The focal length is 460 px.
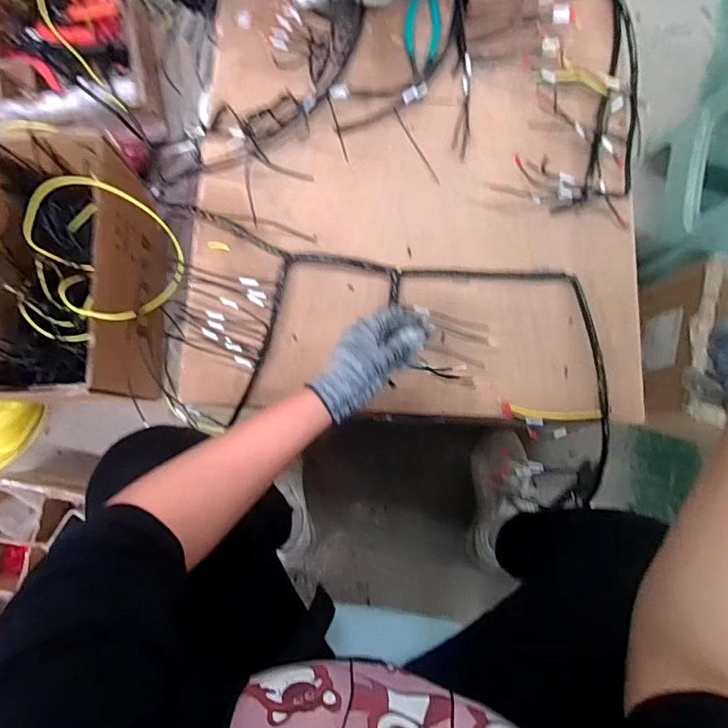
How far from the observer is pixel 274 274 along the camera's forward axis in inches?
23.93

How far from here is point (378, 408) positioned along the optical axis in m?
0.601

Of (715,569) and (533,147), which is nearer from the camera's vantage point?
(715,569)

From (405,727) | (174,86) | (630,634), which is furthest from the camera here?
(174,86)

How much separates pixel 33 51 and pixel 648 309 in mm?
1200

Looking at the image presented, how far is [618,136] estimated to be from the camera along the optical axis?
0.645 m

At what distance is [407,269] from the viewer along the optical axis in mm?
628

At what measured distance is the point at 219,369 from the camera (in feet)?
1.926

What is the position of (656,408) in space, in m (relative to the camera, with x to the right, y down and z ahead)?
(0.575, 0.088, 0.911)

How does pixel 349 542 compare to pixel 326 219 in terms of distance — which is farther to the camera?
pixel 349 542

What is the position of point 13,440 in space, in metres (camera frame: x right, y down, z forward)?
(-0.637, 0.140, 0.845)

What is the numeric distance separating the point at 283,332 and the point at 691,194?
2.500 feet

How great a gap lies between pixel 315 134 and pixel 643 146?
77.1 cm

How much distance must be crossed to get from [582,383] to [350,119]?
47.9 centimetres

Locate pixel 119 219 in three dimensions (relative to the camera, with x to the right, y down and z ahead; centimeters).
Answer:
(-39.8, -23.5, 75.4)

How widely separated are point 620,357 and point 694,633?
36.2 cm

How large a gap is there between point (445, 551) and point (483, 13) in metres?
0.869

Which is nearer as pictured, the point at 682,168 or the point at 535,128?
the point at 535,128

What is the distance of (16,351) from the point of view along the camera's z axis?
70.1 centimetres

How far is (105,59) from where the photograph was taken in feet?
2.865

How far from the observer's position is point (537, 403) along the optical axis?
0.604m

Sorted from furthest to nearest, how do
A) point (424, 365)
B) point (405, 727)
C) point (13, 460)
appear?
point (13, 460)
point (424, 365)
point (405, 727)

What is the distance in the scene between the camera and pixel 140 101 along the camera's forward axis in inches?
34.34
